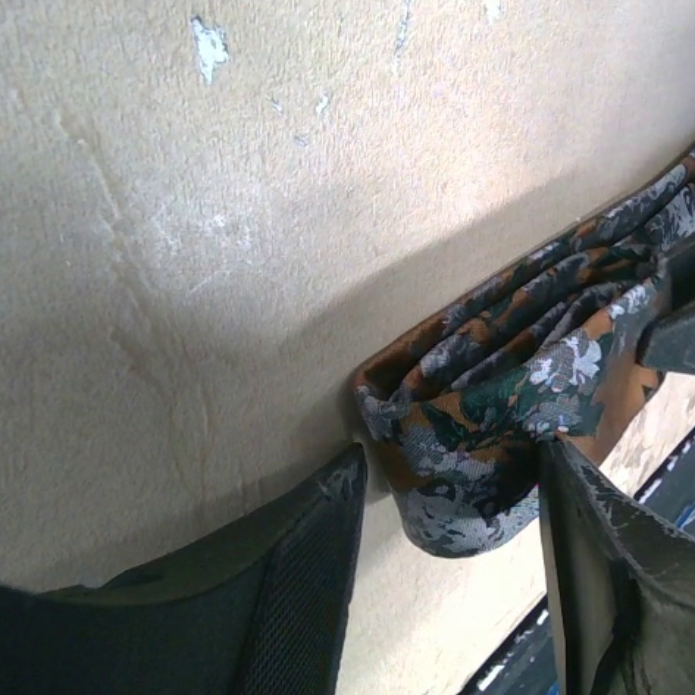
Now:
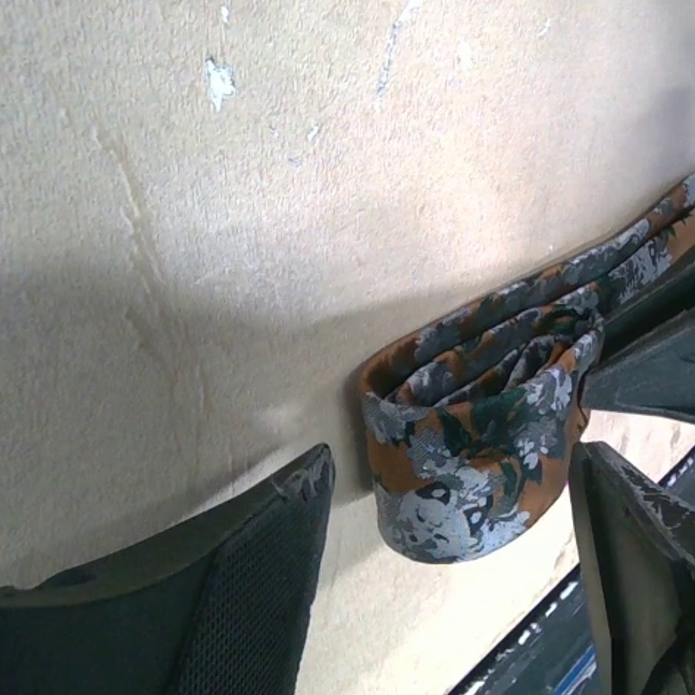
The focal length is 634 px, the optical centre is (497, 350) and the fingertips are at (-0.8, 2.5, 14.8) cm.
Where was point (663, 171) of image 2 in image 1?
out of view
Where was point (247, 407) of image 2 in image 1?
[256, 424]
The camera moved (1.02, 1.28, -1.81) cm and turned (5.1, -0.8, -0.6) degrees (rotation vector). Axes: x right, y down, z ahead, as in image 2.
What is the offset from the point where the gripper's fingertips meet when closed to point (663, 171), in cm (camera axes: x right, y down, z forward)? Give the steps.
Match in image 1: out of view, so can't triangulate
Depth by eye ≈ 27.5 cm
Right of the camera = (x − centre x) × depth ÷ focal length = (663 − 497) × 27.5 ÷ 634 = 7.2 cm
Down from the camera = (y − centre y) × depth ÷ focal length = (171 − 350) × 27.5 ÷ 634 = -7.8 cm
Offset = (right, down, depth) − fingertips = (7.2, -7.8, 27.5) − (-0.8, 2.5, 14.8) = (8.0, -10.3, 12.7) cm
Is that point where the fingertips would close? no
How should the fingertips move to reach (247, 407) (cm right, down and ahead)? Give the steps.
Match in image 1: (256, 424)
Lens distortion: small
Without the rotation = (256, 424) rotated by (-5.1, 0.8, 0.6) degrees = (262, 479)
Disparity in y = 479 − 407 = 72 px
Pixels from centre = 479 − 350 = 129 px
Depth = (focal length × move down − pixels from centre × move ahead) ÷ disparity = (634 × 1.28 − 129 × (-1.81)) ÷ 72 = (811.52 − (-233.49)) ÷ 72 = 1045.01 ÷ 72 = 14.5 cm
Right of the camera = (x − centre x) × depth ÷ focal length = (247 − 497) × 14.5 ÷ 634 = -5.7 cm
Down from the camera = (y − centre y) × depth ÷ focal length = (407 − 350) × 14.5 ÷ 634 = 1.3 cm
Offset = (right, down, depth) − fingertips = (-5.7, 1.3, 14.5) − (-0.8, 2.5, 14.8) = (-4.9, -1.2, -0.3) cm
Is that point where the fingertips would close? maybe
